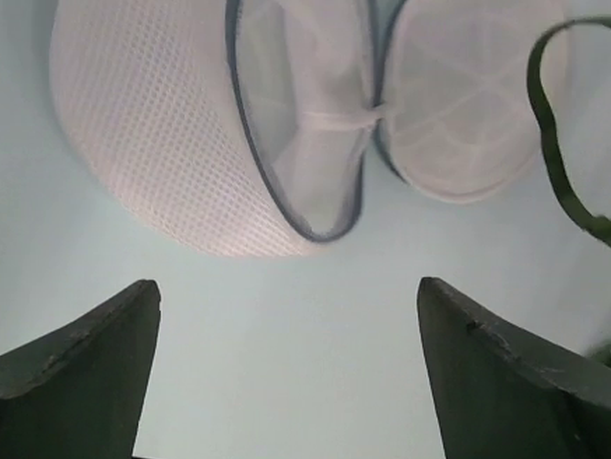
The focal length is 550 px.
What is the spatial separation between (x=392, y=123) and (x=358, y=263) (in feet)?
0.322

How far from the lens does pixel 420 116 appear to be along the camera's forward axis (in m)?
0.357

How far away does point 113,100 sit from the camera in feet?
0.803

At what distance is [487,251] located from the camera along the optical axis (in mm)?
419

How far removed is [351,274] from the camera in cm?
38.3

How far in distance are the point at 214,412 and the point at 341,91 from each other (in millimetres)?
232

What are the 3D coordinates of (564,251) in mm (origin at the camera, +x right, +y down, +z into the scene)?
(210, 17, 447)

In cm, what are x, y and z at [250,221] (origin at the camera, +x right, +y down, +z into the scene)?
(-2.8, -0.5, 27.8)

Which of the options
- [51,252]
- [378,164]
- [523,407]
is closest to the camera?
[523,407]

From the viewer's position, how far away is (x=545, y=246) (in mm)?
438

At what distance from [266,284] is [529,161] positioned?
0.699 feet

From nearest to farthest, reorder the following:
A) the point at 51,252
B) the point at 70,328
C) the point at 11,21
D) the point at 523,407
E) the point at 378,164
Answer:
the point at 523,407
the point at 70,328
the point at 11,21
the point at 51,252
the point at 378,164

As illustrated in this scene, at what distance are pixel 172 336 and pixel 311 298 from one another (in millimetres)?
95

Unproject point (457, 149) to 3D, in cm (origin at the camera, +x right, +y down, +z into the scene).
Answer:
(10.4, -5.6, 37.4)

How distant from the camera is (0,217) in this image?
29.4 centimetres

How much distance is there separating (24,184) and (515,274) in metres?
0.355

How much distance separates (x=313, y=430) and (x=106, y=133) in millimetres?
272

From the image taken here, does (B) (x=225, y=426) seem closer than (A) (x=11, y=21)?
No

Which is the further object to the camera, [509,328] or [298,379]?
[298,379]

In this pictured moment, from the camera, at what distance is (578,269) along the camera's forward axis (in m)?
0.459

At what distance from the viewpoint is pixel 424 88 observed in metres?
0.353

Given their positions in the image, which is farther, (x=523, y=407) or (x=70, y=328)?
(x=70, y=328)

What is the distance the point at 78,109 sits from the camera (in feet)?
0.823
